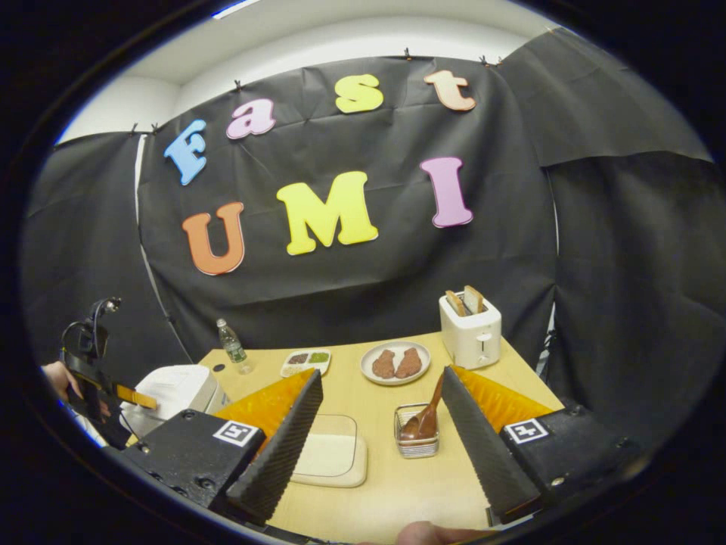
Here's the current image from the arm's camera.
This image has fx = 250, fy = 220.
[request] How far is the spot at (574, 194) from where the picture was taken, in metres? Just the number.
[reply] 0.627
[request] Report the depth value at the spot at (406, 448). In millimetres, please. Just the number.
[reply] 304
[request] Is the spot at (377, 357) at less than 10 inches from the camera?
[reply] no
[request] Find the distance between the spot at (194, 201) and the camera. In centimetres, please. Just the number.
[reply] 82.8
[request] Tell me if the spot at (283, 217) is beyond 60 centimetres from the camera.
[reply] yes
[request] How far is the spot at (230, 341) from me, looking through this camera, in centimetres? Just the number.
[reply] 66.8
